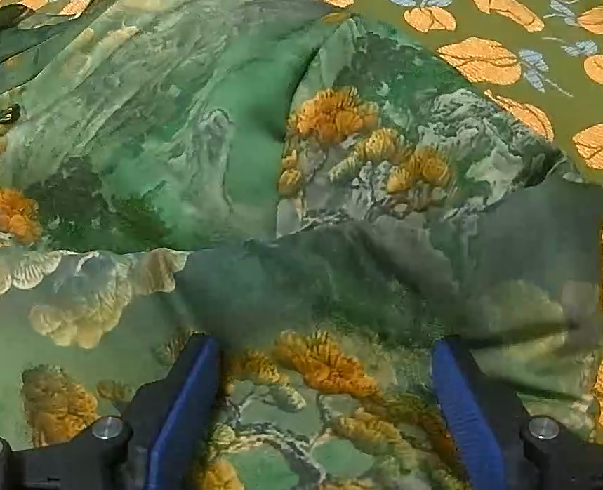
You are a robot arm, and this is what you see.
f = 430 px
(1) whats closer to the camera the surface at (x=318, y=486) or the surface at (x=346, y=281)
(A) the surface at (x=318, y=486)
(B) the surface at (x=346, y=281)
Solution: (A)
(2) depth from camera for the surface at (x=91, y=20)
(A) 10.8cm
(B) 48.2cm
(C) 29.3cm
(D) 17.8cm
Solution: (D)
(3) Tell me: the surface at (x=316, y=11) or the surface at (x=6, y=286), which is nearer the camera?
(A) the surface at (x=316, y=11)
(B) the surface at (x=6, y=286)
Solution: (B)
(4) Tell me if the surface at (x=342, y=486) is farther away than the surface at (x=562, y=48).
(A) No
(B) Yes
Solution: (A)
